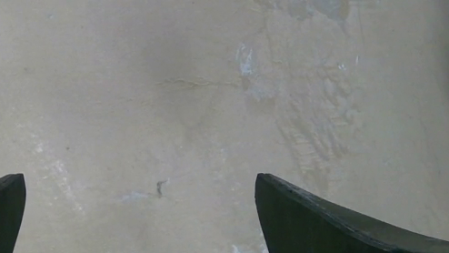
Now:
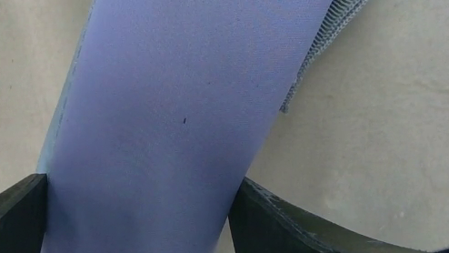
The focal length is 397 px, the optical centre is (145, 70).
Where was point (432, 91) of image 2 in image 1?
[173, 82]
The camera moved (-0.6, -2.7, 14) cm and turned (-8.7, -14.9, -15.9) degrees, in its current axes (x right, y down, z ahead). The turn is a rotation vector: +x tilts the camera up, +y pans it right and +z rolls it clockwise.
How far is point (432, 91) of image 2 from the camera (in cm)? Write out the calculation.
Match in image 1: (173, 82)
Lens distortion: small
Without the rotation = (173, 82) rotated by (8.7, 14.9, 15.9) degrees = (284, 44)
Disparity in x = 284 - 432 = -148 px
Pixels from centre = 284 - 145 = 139 px
Depth = (focal length * move right - pixels from centre * move ahead) / disparity = (397 * (-0.6) - 139 * 14) / (-148) = (-238.2 - 1946) / (-148) = -2184.2 / (-148) = 14.8 cm
